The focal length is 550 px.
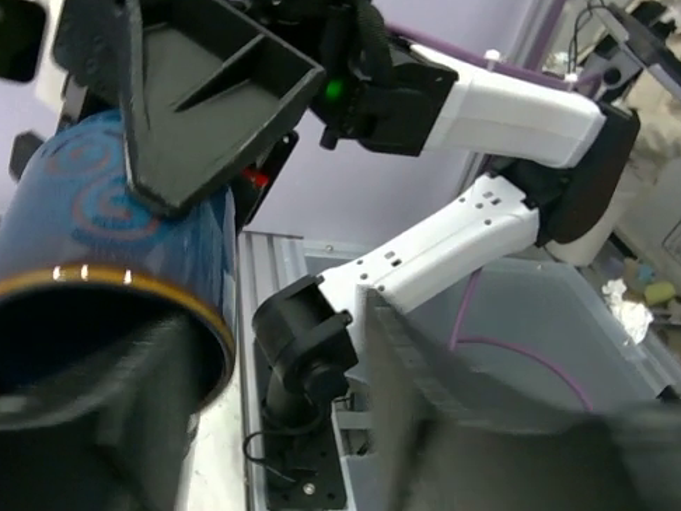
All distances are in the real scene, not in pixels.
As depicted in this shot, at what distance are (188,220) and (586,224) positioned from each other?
0.416 m

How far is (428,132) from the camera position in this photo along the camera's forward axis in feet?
1.043

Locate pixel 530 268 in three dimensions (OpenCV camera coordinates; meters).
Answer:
(0.303, 0.020, 0.894)

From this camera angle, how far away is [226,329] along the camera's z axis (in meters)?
0.127

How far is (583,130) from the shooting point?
41.4cm

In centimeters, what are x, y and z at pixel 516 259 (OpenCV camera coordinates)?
(28.4, 0.6, 90.2)

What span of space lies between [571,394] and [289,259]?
1.272 ft

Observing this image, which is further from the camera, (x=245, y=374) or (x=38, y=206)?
(x=245, y=374)

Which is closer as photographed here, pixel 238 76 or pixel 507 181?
pixel 238 76

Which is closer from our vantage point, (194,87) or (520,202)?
(194,87)

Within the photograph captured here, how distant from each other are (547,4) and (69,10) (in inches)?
21.92

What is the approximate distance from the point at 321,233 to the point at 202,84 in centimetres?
63.2

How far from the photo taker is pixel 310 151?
27.74 inches

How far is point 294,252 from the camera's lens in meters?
0.748

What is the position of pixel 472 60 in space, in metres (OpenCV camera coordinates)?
(0.086, -0.127, 0.356)

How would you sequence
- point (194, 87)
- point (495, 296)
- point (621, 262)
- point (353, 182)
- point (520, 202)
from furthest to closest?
point (621, 262)
point (495, 296)
point (353, 182)
point (520, 202)
point (194, 87)

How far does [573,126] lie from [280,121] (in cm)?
31.3

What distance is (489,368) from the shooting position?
0.677m

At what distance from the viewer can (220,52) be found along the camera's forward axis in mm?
172

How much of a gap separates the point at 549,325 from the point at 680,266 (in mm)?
1938

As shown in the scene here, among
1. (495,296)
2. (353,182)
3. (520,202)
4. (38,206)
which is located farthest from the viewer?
(495,296)

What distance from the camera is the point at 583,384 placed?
2.317ft

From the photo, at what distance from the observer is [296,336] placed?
1.449 ft
